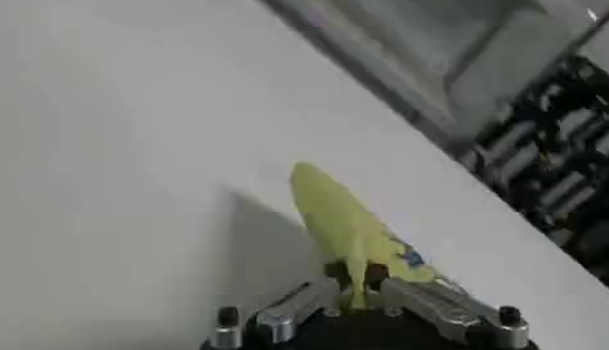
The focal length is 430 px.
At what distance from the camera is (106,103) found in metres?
0.269

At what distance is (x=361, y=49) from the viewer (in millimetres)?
990

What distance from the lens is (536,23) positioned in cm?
102.5

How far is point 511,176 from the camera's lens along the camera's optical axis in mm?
1144

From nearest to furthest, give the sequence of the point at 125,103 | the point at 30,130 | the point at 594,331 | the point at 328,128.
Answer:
the point at 30,130, the point at 125,103, the point at 328,128, the point at 594,331

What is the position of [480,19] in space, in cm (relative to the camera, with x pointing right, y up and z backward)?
(54.1, 47.6, -125.8)

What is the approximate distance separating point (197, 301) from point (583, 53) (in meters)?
1.686

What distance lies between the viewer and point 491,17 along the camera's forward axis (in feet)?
4.093

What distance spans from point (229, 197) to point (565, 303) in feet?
1.552

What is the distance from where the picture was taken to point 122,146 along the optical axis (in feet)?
0.833

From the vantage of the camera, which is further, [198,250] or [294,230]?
[294,230]

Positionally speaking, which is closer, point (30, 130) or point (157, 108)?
point (30, 130)

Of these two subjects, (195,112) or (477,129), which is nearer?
(195,112)

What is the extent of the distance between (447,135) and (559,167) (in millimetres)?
416

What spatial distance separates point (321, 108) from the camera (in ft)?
1.523

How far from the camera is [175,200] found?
0.825ft

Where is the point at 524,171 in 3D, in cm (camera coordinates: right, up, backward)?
(59.6, 0.9, -111.4)

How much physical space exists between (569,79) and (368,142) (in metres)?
0.970

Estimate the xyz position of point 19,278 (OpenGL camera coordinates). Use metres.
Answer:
(-0.112, -0.041, -0.174)

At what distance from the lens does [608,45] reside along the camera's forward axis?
1.415 m

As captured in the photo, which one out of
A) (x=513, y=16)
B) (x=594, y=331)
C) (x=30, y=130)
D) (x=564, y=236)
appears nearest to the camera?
(x=30, y=130)

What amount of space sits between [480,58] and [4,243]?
1253 mm

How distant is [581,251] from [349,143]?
136.5 centimetres
